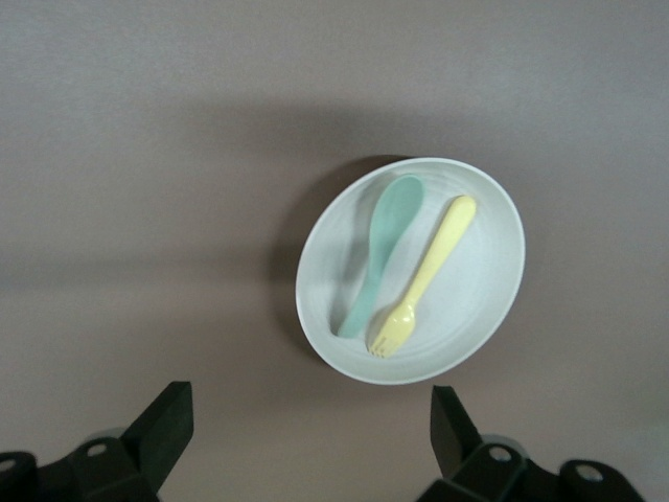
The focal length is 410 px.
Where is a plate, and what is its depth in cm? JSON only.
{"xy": [465, 303], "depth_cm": 38.1}
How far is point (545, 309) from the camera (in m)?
0.415
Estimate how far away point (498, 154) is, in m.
0.340
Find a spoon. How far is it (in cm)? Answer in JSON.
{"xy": [400, 201], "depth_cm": 31.3}
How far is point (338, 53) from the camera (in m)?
0.281
